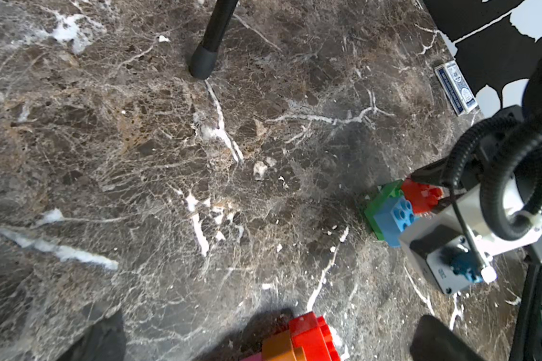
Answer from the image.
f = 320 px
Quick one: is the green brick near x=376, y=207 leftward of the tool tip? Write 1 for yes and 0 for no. 0
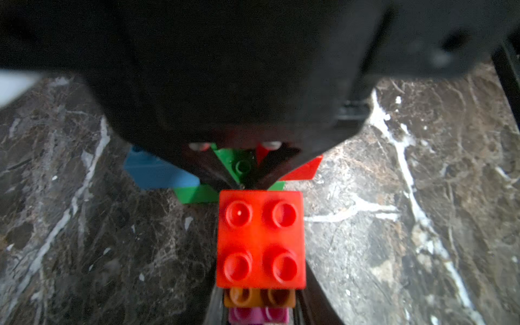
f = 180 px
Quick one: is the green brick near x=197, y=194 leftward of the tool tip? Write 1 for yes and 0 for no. 1
